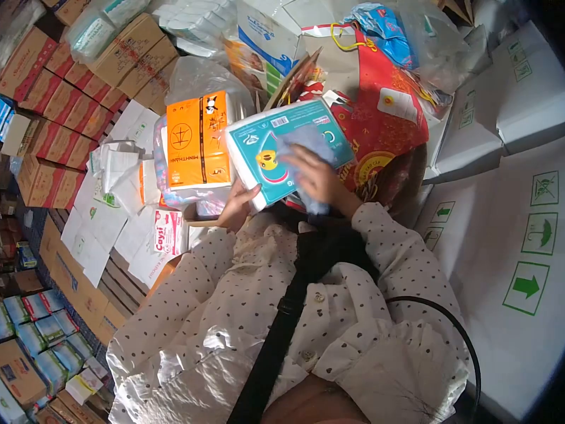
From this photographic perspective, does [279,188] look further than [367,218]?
Yes

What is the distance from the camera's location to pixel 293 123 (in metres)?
0.48

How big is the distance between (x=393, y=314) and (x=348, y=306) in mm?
77

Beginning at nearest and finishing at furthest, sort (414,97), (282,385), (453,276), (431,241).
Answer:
(282,385)
(453,276)
(431,241)
(414,97)

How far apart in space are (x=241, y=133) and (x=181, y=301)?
13.77 inches

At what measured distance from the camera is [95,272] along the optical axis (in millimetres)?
1299

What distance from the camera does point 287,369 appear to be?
0.16 meters

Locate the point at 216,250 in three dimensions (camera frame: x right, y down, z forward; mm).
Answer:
(-130, 77, 417)

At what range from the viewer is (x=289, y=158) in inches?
17.80

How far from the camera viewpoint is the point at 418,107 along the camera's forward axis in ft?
1.60

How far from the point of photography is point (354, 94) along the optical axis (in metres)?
0.57

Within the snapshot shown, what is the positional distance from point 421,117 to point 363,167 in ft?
0.82

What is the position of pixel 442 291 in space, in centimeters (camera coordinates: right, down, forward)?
(22.5, 10.8, 22.4)

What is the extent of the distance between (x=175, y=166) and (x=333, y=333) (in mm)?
632

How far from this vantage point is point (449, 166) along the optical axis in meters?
0.50

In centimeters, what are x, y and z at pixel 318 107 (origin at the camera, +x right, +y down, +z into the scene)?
(9.7, -27.2, 51.5)

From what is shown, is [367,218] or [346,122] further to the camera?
[346,122]

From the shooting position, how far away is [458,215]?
0.34 metres

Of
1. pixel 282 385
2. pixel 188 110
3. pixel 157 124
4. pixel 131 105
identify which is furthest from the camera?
pixel 131 105

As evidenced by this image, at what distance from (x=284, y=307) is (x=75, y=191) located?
7.202 ft

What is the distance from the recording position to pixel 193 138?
589 millimetres

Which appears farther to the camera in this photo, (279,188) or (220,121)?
(220,121)

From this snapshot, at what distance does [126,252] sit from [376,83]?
1826 mm
